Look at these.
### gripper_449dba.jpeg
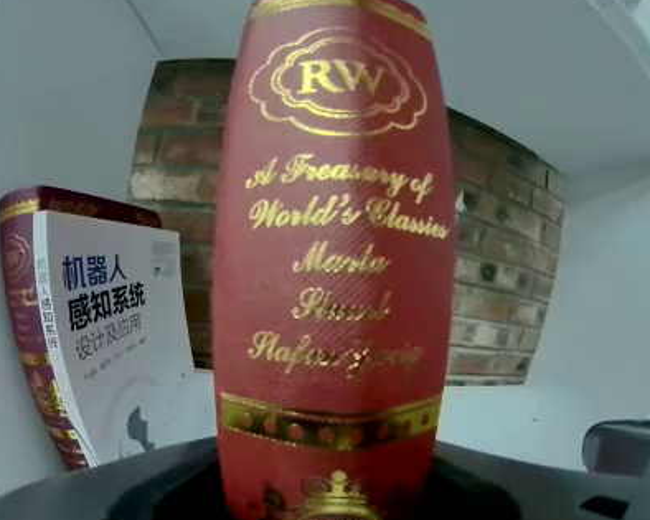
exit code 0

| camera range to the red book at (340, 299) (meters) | 0.05 |
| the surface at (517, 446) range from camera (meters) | 0.28 |
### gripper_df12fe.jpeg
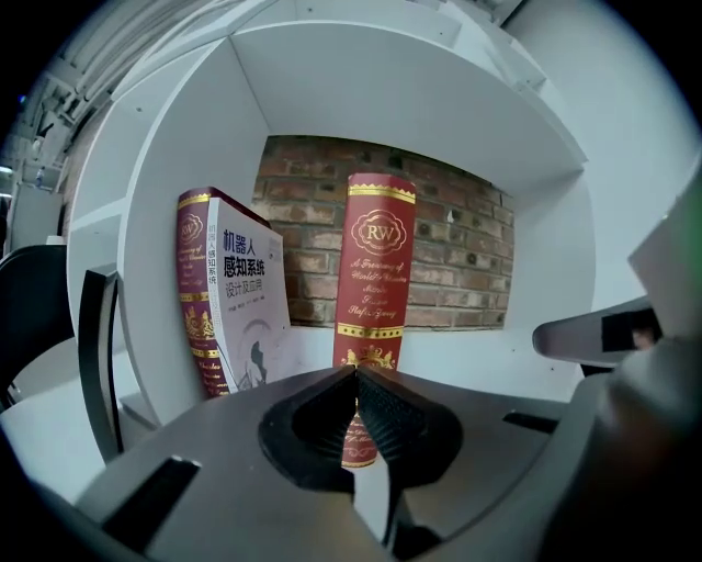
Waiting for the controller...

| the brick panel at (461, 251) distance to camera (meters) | 0.43 |
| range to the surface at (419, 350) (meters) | 0.36 |
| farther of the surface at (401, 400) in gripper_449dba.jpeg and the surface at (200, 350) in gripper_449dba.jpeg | surface at (200, 350) in gripper_449dba.jpeg |
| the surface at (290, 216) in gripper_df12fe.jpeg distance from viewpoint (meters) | 0.38 |
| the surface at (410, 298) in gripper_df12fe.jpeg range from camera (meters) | 0.43 |
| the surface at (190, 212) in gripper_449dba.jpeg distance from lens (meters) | 0.36 |
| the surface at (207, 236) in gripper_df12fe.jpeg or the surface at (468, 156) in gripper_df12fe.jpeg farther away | surface at (468, 156) in gripper_df12fe.jpeg |
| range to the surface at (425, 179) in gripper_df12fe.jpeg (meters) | 0.40 |
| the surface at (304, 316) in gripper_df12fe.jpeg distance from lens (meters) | 0.40 |
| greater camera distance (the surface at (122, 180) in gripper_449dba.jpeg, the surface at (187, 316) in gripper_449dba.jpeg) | surface at (187, 316) in gripper_449dba.jpeg |
